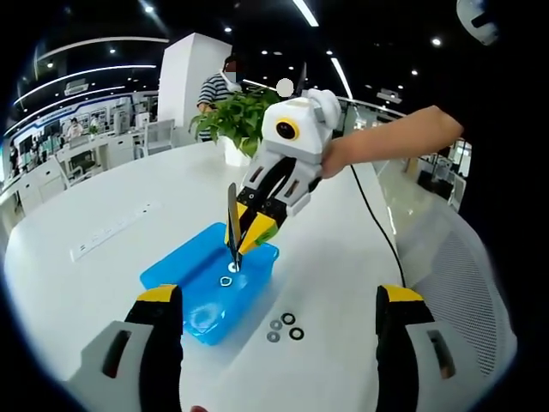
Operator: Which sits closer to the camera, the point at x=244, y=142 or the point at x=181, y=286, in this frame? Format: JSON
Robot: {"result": "point at x=181, y=286"}
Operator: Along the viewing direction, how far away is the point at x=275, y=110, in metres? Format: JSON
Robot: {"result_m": 0.172}
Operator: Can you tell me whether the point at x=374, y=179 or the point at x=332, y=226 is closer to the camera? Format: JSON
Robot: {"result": "point at x=332, y=226"}
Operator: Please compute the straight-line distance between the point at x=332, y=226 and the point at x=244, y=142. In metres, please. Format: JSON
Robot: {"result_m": 0.431}
